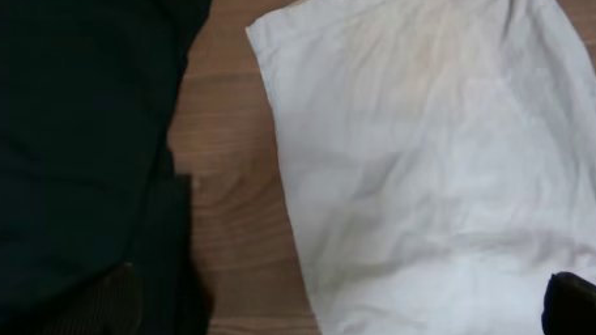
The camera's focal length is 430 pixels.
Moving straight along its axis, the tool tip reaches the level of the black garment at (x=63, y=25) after 29.0 centimetres.
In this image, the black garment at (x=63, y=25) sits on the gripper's left.
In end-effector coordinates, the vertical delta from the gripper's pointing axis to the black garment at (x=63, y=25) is 0.1 centimetres up.
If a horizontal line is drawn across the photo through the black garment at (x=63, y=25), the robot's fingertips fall below it.
